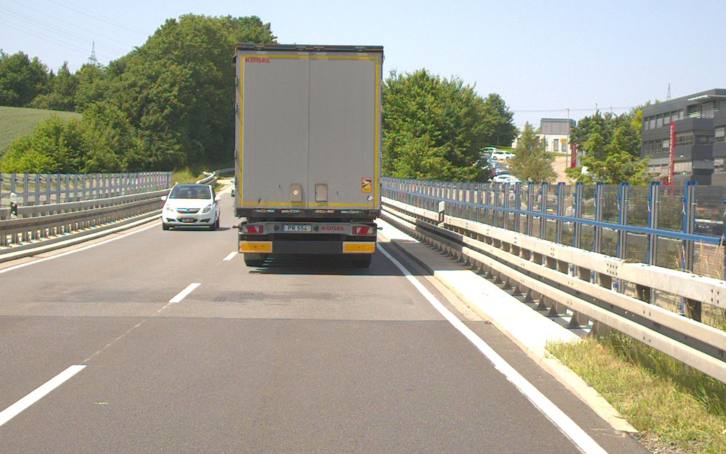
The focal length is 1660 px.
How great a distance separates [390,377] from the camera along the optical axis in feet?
44.9

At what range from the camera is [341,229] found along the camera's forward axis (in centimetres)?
2845

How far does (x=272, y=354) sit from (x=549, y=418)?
474 cm

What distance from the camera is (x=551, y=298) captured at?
21737mm

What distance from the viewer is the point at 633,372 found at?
43.3 ft

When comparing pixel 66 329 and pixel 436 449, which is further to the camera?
pixel 66 329

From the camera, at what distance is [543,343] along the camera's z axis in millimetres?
16192

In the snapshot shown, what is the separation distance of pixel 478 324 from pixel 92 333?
14.9 feet

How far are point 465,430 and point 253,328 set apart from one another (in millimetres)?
7639

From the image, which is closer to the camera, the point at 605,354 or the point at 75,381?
the point at 75,381

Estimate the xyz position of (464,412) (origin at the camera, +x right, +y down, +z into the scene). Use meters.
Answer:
(0.71, 1.29, 11.58)

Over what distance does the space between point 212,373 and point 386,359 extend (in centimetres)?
192

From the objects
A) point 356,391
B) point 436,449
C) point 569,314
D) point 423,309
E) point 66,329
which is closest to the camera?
point 436,449

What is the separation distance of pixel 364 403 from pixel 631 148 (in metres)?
44.8

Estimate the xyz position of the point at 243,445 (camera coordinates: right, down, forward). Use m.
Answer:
(-0.72, 1.31, 10.03)

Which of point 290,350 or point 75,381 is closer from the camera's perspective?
point 75,381

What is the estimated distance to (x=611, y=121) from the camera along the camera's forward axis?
5513 cm

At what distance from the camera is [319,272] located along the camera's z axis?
29.4 m

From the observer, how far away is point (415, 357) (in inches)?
610

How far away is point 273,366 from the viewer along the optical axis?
1449 centimetres

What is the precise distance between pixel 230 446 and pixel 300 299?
1296cm

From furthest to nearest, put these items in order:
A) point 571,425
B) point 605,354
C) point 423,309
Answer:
point 423,309 > point 605,354 > point 571,425

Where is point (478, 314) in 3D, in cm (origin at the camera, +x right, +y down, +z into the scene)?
(144, 108, 2068)
